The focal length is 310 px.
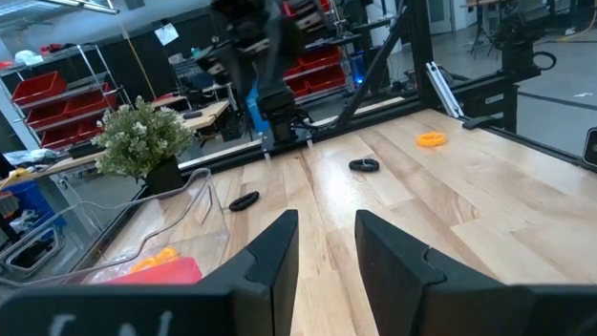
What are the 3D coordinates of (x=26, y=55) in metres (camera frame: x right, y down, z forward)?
(-3.035, -1.251, 3.453)

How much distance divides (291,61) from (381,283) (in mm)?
369

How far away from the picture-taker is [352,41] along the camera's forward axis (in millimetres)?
3451

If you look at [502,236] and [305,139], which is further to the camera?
[305,139]

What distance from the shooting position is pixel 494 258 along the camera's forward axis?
302 millimetres

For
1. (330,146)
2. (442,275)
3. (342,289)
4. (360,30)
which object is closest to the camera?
(442,275)

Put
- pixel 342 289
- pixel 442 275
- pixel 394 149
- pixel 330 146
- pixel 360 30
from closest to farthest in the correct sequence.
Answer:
pixel 442 275
pixel 342 289
pixel 394 149
pixel 330 146
pixel 360 30

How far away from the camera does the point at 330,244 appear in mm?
395

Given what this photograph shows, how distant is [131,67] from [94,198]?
5.478 ft

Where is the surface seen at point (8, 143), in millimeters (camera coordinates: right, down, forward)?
(-3268, -274, 3475)

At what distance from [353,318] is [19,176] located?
7.840ft

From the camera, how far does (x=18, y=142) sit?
358.4 cm

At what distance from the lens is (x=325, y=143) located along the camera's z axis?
0.741 meters

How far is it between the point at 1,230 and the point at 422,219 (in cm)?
301.2

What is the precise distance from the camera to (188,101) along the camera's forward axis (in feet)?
11.012

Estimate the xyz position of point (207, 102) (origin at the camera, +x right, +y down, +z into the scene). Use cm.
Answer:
(-101.0, -72.8, 345.6)

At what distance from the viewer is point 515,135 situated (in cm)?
51.8

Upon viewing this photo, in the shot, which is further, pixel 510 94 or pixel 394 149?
pixel 510 94

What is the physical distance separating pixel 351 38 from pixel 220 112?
1971mm

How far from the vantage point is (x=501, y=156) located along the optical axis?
470 mm

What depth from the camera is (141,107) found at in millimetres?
655

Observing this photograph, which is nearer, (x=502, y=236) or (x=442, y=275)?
(x=442, y=275)

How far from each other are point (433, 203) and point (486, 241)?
94mm
